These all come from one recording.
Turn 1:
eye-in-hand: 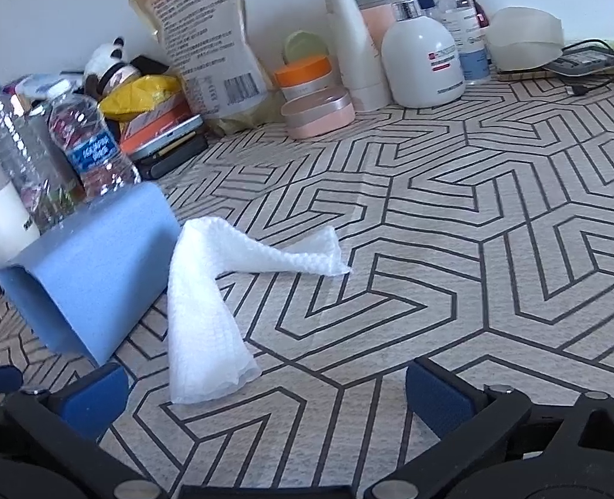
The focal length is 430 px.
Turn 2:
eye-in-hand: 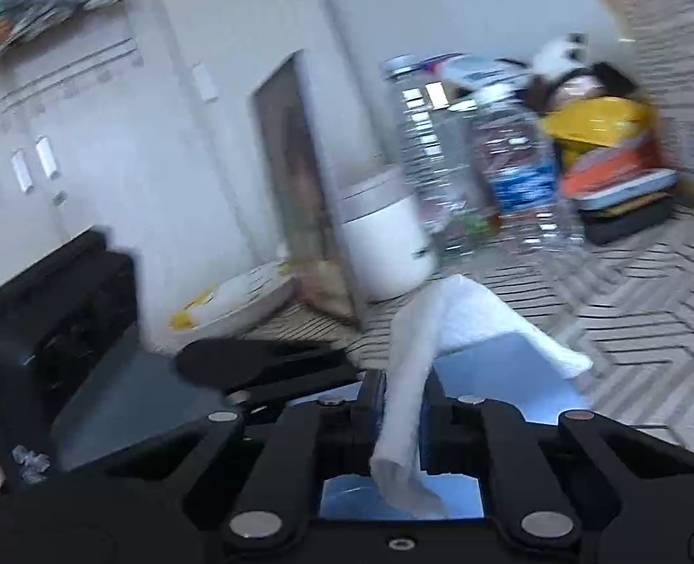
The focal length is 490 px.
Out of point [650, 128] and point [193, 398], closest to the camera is point [193, 398].
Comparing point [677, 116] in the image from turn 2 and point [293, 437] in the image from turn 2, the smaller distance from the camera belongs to point [293, 437] in the image from turn 2.
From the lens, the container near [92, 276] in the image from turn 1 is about 21.6 centimetres away.
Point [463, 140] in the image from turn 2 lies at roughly 46.4 centimetres from the camera.
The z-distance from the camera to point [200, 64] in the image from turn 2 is 92.1 centimetres.
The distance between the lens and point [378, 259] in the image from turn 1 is 21.5 centimetres.
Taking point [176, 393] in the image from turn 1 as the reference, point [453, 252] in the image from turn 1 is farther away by 3.2 centimetres.
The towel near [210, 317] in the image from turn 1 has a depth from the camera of 18.2 centimetres.
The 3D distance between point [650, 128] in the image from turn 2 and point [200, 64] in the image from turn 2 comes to 85.3 centimetres.
